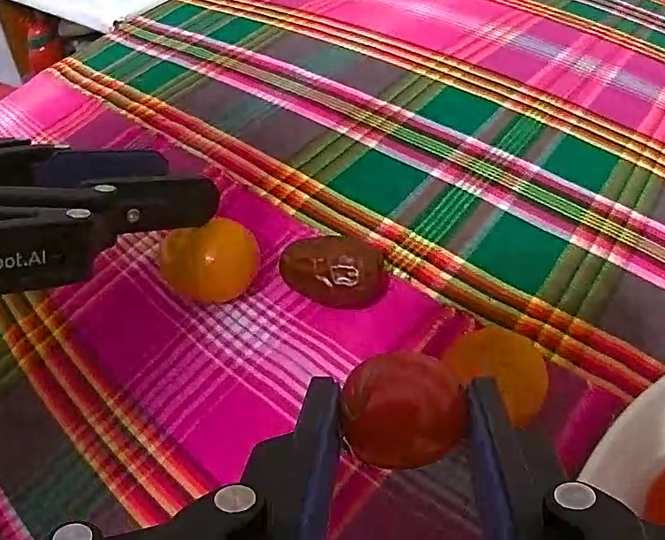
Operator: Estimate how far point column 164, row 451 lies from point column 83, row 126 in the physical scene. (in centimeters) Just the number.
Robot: 23.0
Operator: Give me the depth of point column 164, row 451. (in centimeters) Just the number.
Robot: 17.6
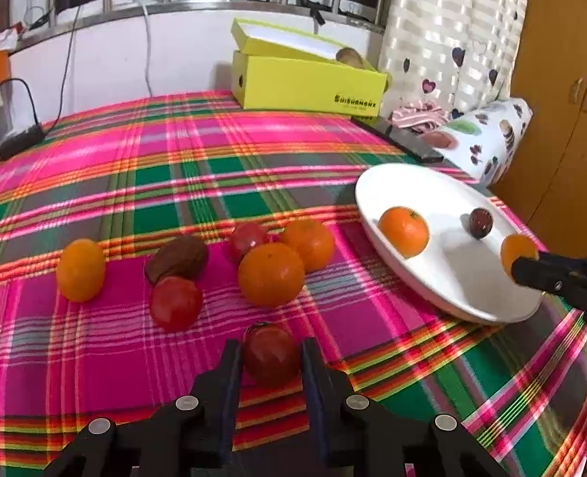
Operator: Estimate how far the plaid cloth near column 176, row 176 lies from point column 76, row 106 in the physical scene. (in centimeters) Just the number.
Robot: 53.8
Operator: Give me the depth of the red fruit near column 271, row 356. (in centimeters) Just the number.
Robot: 10.4
